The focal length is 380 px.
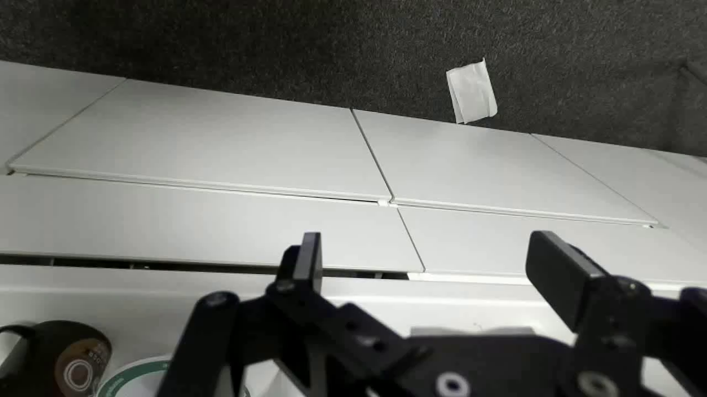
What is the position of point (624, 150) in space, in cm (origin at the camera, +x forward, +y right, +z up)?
(133.1, 97.2, 16.8)

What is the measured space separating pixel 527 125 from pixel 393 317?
1.12 meters

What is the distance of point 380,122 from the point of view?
1.07m

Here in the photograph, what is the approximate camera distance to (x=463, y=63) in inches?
44.95

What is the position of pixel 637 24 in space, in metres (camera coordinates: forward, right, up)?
(1.209, 0.925, 0.555)

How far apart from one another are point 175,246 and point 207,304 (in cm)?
39.1

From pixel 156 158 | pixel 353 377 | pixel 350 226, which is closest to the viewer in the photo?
pixel 353 377

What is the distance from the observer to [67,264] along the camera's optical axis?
418 mm

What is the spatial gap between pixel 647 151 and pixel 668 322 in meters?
1.64

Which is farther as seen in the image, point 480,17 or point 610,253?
point 480,17

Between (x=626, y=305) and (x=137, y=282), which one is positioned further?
(x=137, y=282)

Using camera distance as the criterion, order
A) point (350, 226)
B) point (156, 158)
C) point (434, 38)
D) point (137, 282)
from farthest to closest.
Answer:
point (434, 38)
point (156, 158)
point (350, 226)
point (137, 282)

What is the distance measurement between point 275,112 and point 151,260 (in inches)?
24.75

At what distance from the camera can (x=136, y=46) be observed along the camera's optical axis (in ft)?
3.12

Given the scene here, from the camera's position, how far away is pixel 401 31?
1059 mm

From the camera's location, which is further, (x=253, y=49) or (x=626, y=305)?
(x=253, y=49)

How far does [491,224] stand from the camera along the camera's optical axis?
662 mm

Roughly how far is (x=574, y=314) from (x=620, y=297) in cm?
2.5

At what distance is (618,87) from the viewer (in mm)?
1322

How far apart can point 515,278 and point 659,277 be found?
0.28 m

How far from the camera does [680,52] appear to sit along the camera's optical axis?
129.0cm

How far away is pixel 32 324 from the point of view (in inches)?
15.38

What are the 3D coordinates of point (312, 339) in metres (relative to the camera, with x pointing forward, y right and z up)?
(0.093, -0.009, -0.035)
